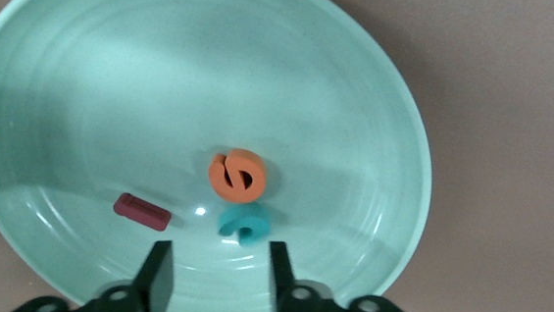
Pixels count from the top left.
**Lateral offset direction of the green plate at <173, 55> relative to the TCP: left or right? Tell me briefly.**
To grasp the green plate at <173, 55>, the jaws have to slide left.

